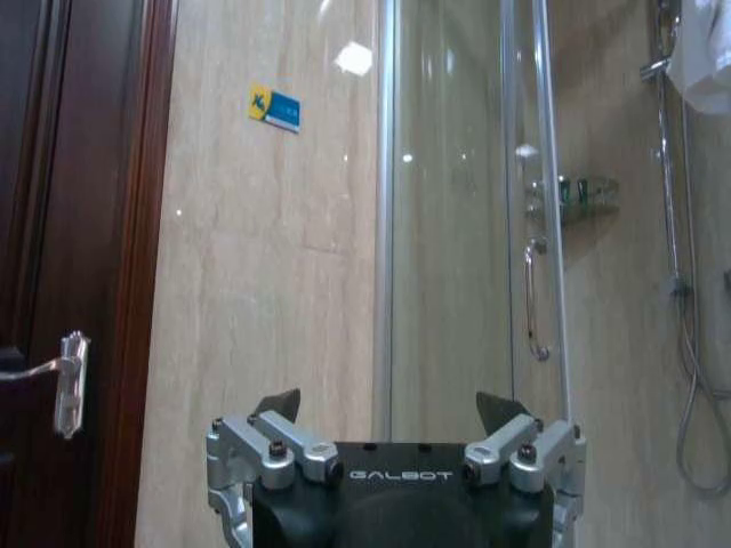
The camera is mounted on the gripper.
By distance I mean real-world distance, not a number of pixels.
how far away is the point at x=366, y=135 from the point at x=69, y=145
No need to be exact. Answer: Approx. 0.66 meters
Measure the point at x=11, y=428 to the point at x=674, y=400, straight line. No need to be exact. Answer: Approx. 1.63 meters
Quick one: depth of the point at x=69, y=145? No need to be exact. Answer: Approx. 0.74 meters
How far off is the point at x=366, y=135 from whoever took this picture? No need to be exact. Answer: Approx. 1.00 meters
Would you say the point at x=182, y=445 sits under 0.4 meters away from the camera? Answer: No
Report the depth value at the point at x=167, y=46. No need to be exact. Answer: Approx. 0.75 meters
